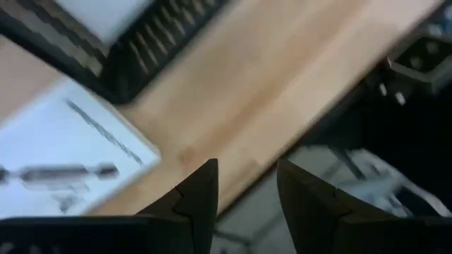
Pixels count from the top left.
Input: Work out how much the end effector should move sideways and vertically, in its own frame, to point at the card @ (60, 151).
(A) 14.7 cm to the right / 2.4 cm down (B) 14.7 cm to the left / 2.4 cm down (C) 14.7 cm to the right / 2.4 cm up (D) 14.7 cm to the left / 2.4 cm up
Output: B
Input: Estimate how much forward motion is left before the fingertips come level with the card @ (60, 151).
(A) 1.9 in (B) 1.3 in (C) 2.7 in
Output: C
